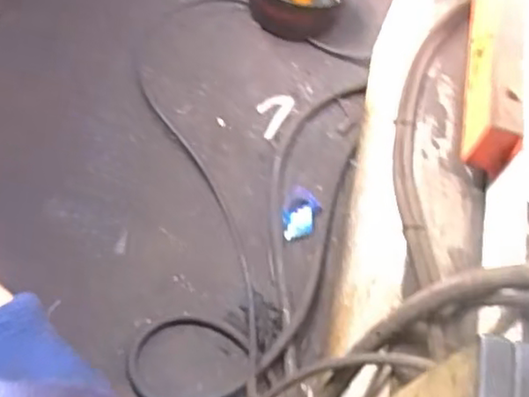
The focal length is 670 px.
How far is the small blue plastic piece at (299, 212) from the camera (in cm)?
153.4
